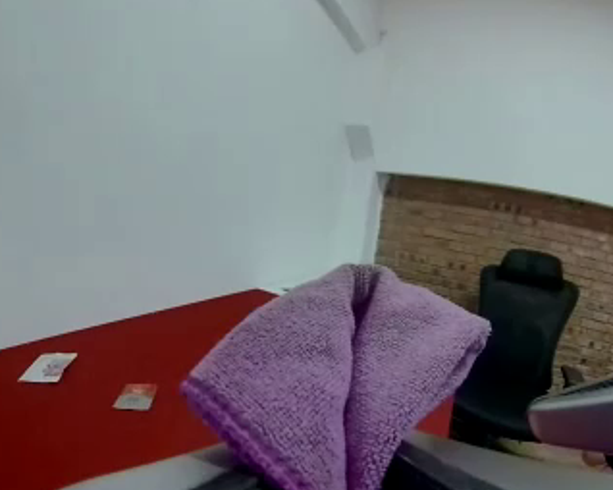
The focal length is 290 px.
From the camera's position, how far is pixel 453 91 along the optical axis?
154.9 cm

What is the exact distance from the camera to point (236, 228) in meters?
1.059

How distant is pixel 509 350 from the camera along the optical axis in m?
1.195

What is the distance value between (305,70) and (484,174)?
1102 millimetres

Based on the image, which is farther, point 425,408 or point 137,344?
point 137,344

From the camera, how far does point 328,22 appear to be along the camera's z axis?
1.346 metres

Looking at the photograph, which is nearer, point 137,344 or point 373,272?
point 373,272

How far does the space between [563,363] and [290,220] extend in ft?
6.140

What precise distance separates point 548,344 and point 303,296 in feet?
5.296

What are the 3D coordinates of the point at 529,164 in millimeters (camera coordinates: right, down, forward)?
(1216, -485, 1343)

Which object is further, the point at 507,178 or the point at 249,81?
the point at 507,178

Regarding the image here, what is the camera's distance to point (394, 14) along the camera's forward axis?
5.762 feet

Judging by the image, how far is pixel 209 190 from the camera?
0.930 metres

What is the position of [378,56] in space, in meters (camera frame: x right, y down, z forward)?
(0.443, -1.251, 1.743)

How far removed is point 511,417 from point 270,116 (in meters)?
1.554

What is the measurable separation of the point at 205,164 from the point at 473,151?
1.428 metres

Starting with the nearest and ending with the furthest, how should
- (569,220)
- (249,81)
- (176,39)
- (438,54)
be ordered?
1. (176,39)
2. (249,81)
3. (569,220)
4. (438,54)

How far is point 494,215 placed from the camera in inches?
61.85

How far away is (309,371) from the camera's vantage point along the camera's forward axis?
7.9 cm

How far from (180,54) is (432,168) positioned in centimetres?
140.4

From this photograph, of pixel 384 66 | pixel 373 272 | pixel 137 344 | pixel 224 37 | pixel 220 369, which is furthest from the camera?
pixel 384 66

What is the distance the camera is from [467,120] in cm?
151.4

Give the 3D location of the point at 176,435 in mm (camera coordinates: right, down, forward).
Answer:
(-194, 265, 352)
